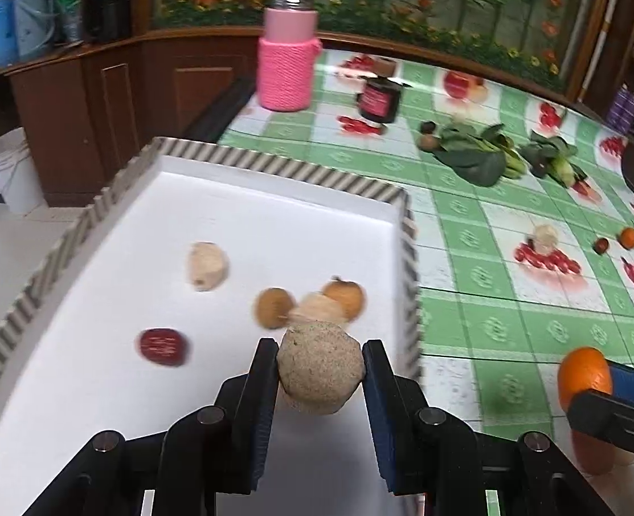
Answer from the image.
- depth of the surface at (86, 177): 49.7 inches
- sensor-to-surface at (548, 195) distance: 16.0 inches
- the brown round fruit seen at (273, 306)/the surface at (404, 57) closer to camera: The brown round fruit seen at (273, 306)
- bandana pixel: Not in the image
